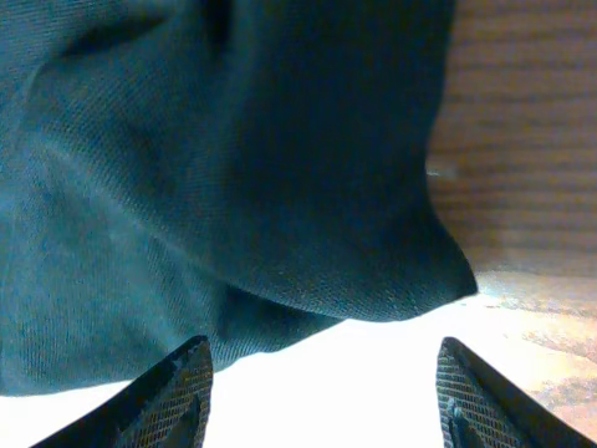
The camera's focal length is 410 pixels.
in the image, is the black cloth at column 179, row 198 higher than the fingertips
yes
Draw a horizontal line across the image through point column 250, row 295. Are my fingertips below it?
yes
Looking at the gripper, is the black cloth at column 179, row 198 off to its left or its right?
left
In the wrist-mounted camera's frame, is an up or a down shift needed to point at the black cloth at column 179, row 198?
up
